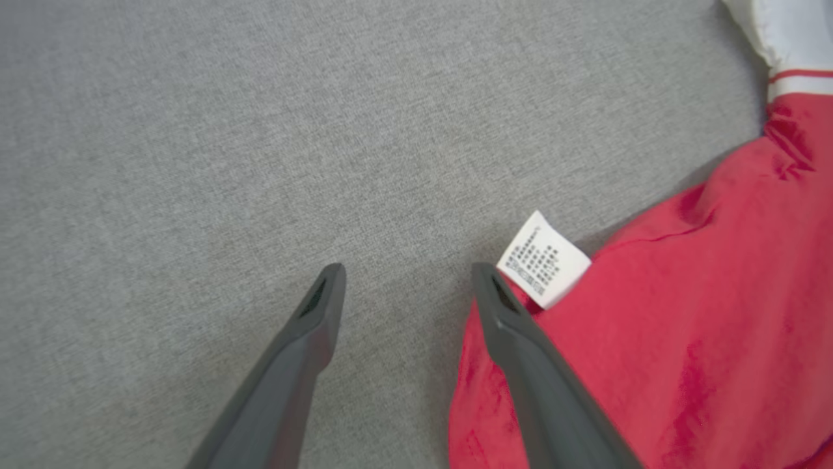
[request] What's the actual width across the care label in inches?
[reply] 1.1 inches
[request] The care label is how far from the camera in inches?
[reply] 4.5 inches
